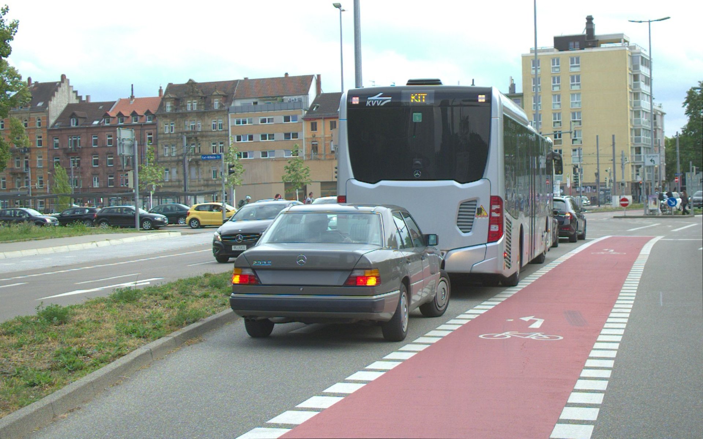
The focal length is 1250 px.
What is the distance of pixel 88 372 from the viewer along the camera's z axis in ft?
33.6

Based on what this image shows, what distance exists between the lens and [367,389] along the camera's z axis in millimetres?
9981

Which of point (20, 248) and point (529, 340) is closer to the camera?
point (529, 340)

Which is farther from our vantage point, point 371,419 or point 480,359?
point 480,359

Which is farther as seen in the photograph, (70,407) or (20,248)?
(20,248)

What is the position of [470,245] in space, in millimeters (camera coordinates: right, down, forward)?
(1781, 441, 18415)

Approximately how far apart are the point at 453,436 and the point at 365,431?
59cm

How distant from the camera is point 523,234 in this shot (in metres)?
19.7

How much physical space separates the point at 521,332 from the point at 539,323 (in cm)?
106

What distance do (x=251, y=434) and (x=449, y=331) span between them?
21.7 ft

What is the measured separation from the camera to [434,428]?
833 centimetres

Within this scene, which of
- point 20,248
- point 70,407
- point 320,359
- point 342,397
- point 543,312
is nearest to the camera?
point 70,407

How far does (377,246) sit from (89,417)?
4.68 metres

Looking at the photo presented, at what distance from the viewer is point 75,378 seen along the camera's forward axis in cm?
1003

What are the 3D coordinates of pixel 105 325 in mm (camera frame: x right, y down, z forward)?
(-2689, 1212, 13854)

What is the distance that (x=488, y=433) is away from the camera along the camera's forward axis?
821 centimetres

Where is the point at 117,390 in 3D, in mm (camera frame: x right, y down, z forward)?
(-1815, 1369, 9838)

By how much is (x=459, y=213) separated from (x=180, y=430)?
34.9 feet

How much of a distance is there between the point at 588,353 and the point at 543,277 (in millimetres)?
11582

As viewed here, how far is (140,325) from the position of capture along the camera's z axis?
14.3 metres

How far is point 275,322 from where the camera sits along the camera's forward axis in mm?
13279

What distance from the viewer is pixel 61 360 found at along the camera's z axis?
10.9m

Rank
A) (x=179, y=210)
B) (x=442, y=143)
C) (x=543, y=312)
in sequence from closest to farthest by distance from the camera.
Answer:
1. (x=543, y=312)
2. (x=442, y=143)
3. (x=179, y=210)
